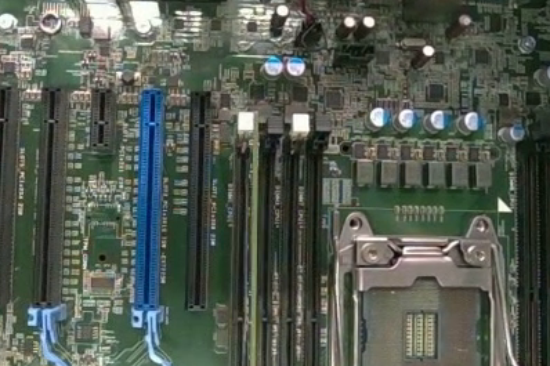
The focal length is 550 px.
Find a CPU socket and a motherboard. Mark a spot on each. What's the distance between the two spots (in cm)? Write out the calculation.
CPU socket: at (424, 365), depth: about 23.0 cm
Motherboard: at (351, 206), depth: about 23.6 cm
Offset across the image: about 7.4 cm
Depth offset = 23.6 - 23.0 = 0.6 cm
Total distance = sqrt(offset across the image^2 + depth offset^2) = sqrt(7.4^2 + 0.6^2) = 7.4 cm
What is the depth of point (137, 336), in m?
0.228
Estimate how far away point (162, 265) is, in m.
0.230
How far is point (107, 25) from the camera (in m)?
0.236
